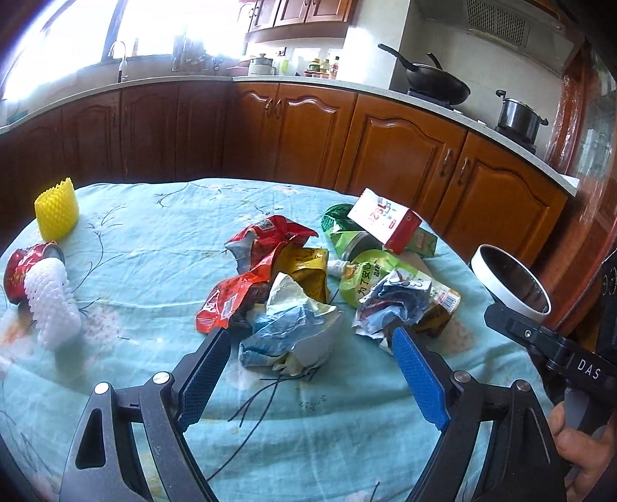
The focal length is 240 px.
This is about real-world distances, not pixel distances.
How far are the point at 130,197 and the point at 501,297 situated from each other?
68.6cm

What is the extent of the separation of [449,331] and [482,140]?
2.462ft

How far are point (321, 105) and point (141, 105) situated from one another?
0.96 meters

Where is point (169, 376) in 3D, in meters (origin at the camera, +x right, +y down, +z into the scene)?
(-0.052, 0.041, 0.068)

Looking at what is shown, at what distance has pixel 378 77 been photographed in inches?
36.13

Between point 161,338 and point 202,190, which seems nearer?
point 161,338

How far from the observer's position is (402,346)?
10.5cm

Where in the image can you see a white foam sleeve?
(52, 305)

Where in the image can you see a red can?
(21, 267)

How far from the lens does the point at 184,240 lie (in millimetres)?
287

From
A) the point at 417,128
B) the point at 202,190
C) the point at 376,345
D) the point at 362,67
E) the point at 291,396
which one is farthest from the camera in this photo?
the point at 362,67

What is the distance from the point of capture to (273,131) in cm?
111.3

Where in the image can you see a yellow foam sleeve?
(56,209)

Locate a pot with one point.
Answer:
(519, 114)

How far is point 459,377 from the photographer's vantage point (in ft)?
0.23

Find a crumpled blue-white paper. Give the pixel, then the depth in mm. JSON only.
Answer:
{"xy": [293, 328], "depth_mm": 157}

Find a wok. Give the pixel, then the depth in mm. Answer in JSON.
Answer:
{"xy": [438, 85], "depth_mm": 700}

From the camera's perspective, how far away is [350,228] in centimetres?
32.5

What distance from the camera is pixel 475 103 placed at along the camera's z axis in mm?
850

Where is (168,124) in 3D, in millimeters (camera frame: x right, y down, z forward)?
(-818, -788, 1001)

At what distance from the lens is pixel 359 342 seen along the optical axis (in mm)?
212

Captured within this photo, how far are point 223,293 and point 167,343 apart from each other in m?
0.07
